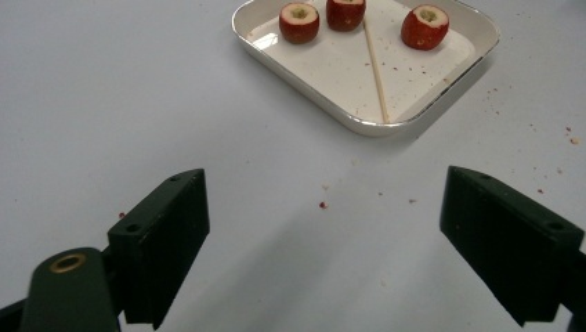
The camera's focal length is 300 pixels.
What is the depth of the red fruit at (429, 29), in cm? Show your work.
Real size ≈ 3.0 cm
Endpoints: (405, 17), (443, 37)
Size in the image = √((443 − 405)² + (37 − 17)²) = 43 px
Distance = focal length × real size ÷ size in the image = 300 × 3.0 ÷ 43 = 20.9 cm
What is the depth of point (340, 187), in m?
0.161
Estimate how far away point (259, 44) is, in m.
0.220
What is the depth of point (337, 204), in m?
0.156
